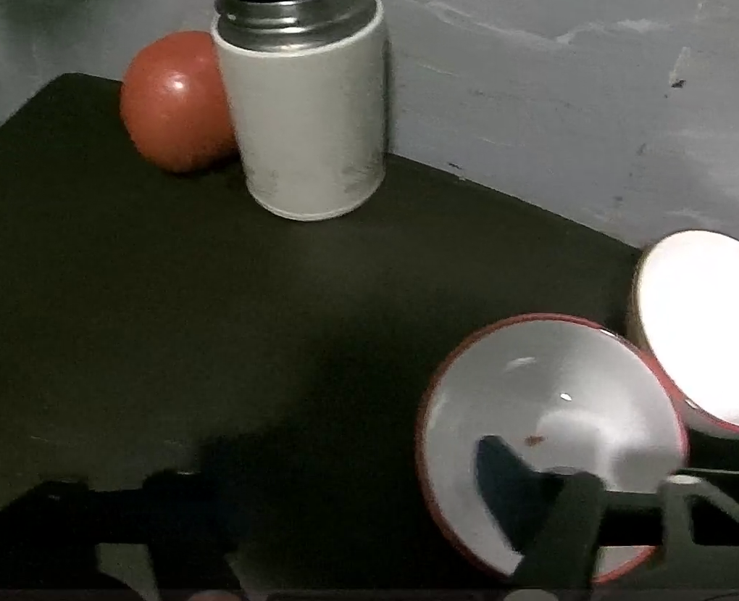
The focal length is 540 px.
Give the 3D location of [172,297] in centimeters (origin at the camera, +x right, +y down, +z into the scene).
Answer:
(-8.5, -0.2, 22.6)

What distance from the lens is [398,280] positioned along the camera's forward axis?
22.8 centimetres

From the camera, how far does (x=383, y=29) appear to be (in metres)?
0.192

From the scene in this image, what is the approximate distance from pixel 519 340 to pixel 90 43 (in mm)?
330

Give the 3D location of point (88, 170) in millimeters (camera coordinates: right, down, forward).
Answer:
(-158, -74, 272)

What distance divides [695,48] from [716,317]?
0.111 meters

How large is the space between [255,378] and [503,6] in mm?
172

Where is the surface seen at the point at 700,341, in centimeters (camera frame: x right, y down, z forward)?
(13.7, 1.6, 19.5)

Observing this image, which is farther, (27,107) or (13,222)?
(27,107)

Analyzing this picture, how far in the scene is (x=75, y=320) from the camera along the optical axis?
0.221 meters

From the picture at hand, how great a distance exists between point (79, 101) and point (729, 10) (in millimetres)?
363

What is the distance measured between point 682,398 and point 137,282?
22.6 centimetres

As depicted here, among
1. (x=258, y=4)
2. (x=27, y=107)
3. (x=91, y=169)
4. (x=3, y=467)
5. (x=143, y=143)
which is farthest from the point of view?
(x=27, y=107)

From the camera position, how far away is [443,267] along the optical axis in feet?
0.761

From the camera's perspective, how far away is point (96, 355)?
0.211m

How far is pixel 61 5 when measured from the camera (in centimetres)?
28.3

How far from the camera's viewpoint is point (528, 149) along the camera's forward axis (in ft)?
0.758

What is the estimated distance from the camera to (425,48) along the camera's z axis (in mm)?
214

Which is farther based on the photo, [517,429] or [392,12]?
[392,12]

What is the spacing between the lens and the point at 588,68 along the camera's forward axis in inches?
7.26

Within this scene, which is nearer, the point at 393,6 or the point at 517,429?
the point at 517,429

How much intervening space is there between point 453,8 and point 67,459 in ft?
0.774

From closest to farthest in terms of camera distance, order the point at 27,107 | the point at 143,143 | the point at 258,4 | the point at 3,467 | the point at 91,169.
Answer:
the point at 258,4 → the point at 3,467 → the point at 143,143 → the point at 91,169 → the point at 27,107
